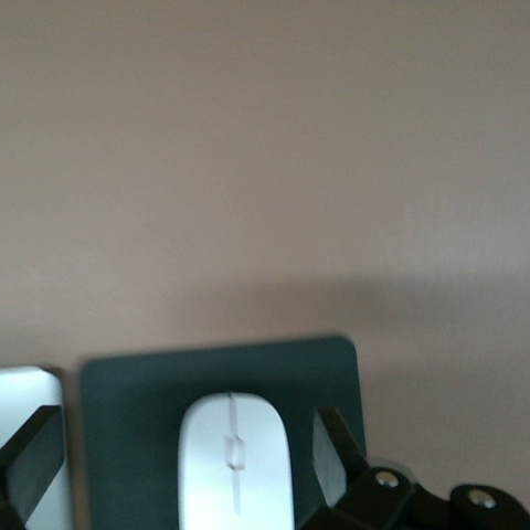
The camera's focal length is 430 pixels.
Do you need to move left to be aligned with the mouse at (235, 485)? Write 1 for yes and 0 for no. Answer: 0
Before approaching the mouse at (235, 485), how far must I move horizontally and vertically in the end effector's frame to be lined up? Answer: 0.021 meters to the right; 0.059 meters down
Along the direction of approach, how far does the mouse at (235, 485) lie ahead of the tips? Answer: about 0.060 meters
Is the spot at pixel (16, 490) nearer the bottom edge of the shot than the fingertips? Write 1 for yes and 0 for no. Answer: 1
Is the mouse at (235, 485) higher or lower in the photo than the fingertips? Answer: lower
